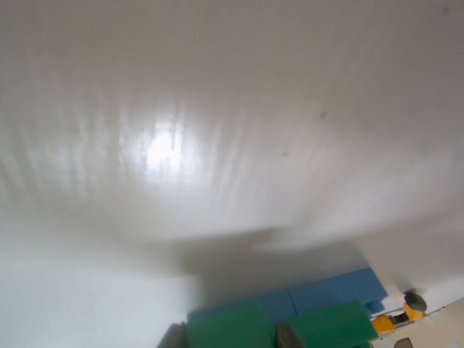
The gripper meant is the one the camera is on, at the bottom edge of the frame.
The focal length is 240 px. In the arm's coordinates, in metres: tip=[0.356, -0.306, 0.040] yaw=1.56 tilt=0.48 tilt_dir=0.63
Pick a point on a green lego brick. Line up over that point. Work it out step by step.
Green lego brick: at (343, 346)
Going straight down, the gripper lands at: (231, 335)
Error right in the picture ≈ 0.048 m
Error up in the picture ≈ -0.018 m
Picture right, in the arm's axes = (cos(yaw), sin(yaw)) = (cos(1.56), sin(1.56)) = (0.011, 1.000)
Picture up, in the arm's axes = (-sin(yaw), cos(yaw)) = (-1.000, 0.011)
Move = error right × picture right + error up × picture up = 0.048 × (0.011, 1.000) + (-0.018) × (-1.000, 0.011) = (0.019, 0.048) m
Target = tip + move = (0.356, -0.306) + (0.019, 0.048) = (0.375, -0.258) m
Length of the move = √(0.019² + 0.048²) = 0.052 m
Lined up to begin with (within 0.02 m)? 0.052 ≥ 0.02, so no
